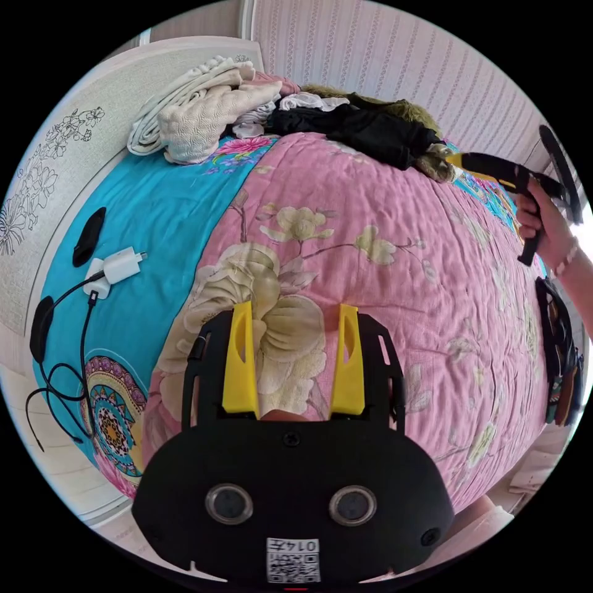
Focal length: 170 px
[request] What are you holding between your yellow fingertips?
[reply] Nothing; they're open and empty.
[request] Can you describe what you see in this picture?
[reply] A bed with a pink floral quilt and a turquoise sheet has a pile of clothes along its far edge, a white charger with black cables on the left, and a hand on the right holding another black-and-yellow gripper.
[request] the depth at the spot at pixel column 228, row 178, in millimetres?
[reply] 227 mm from the camera.
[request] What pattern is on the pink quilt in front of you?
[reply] It has large pale cream flowers with leaves and thin branches.
